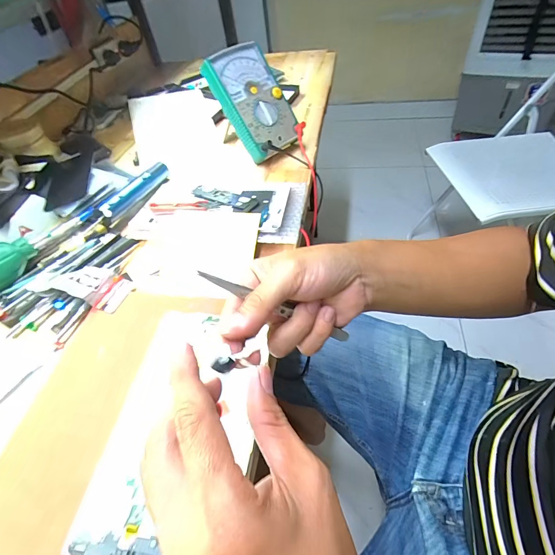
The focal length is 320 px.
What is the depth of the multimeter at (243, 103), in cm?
52.1
